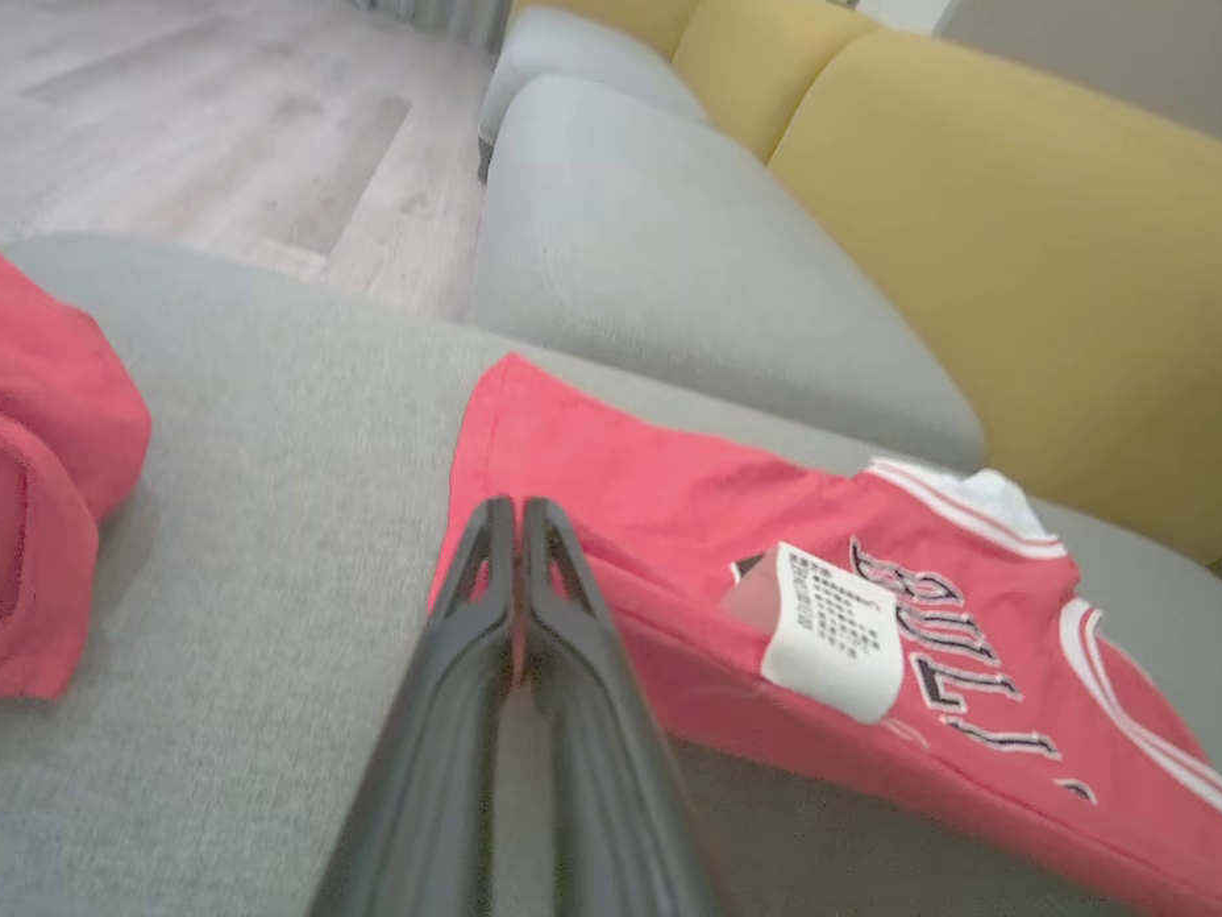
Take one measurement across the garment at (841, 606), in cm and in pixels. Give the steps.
True size ≈ 40.2 cm
Opposite edges: (453, 460), (1196, 741)
Apparent size = √((1196 - 453)² + (741 - 460)²) = 794 px
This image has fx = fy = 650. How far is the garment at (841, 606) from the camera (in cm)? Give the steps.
Distance = focal length · true size / apparent size = 650 · 40.2 / 794 = 32.9 cm
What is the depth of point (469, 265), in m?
1.352
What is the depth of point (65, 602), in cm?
18.2
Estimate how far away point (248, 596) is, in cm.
23.5
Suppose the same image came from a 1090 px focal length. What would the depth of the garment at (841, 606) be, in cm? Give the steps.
Distance = focal length · true size / apparent size = 1090 · 40.2 / 794 = 55.2 cm
